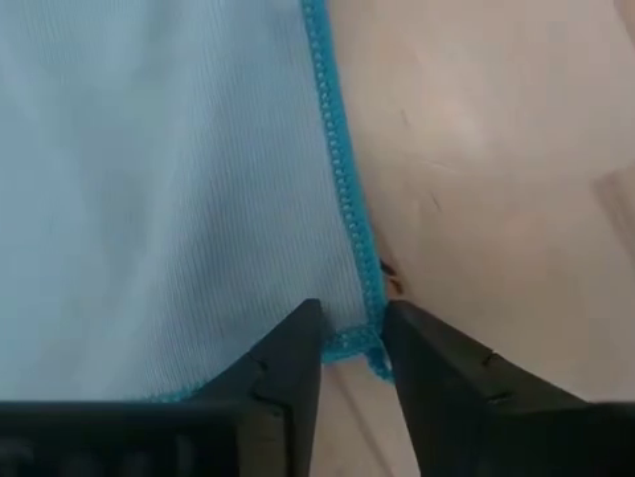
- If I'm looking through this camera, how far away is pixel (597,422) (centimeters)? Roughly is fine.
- approximately 4 centimeters
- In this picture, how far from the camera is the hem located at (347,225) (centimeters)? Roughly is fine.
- approximately 10 centimeters
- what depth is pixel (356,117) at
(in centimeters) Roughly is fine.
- approximately 10 centimeters
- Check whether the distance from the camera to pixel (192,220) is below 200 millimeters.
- yep
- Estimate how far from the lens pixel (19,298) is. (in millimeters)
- approximately 112 millimeters
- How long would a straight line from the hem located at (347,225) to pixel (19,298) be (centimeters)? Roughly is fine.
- approximately 9 centimeters
